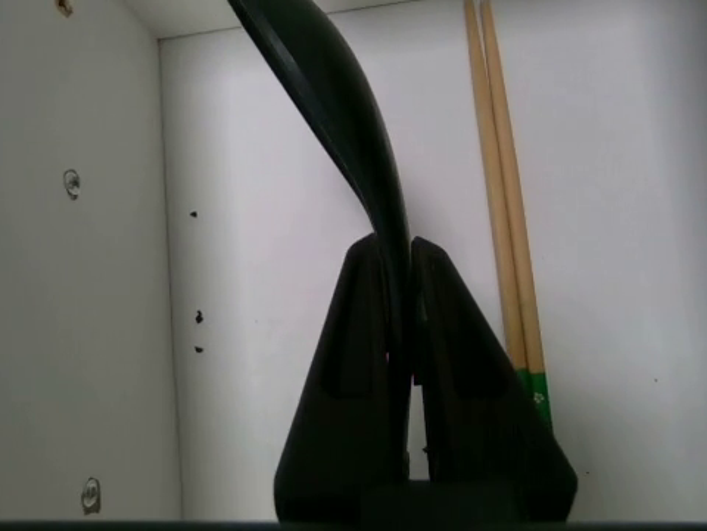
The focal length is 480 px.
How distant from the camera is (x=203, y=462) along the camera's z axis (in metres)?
0.208

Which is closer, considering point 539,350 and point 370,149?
point 370,149

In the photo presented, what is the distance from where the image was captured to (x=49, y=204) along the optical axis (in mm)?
148

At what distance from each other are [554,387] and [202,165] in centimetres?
18.4

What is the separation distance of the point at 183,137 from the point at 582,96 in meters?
0.183

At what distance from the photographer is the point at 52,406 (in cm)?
14.1

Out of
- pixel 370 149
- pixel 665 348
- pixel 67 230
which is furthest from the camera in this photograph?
pixel 665 348

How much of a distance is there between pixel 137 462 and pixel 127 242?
83 mm

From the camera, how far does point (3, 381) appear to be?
0.125 meters

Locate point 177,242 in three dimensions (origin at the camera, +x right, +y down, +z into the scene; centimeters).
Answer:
(-8.1, -1.0, 22.1)

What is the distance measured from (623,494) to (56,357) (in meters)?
0.212

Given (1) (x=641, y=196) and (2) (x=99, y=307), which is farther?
(1) (x=641, y=196)

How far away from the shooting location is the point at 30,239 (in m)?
0.139

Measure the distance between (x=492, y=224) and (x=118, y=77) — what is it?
16.7 cm

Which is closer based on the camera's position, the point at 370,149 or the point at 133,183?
the point at 370,149

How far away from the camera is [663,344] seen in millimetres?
195

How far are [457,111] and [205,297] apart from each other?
142 mm

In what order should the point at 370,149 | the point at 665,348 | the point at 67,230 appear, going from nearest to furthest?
the point at 370,149 < the point at 67,230 < the point at 665,348

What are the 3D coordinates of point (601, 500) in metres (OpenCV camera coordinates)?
(0.099, 0.094, 0.190)

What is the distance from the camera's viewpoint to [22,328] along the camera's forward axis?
0.437ft

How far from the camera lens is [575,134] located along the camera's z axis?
8.29 inches

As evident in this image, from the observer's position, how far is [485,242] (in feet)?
0.689

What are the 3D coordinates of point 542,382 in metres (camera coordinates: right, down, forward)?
(0.077, 0.048, 0.194)
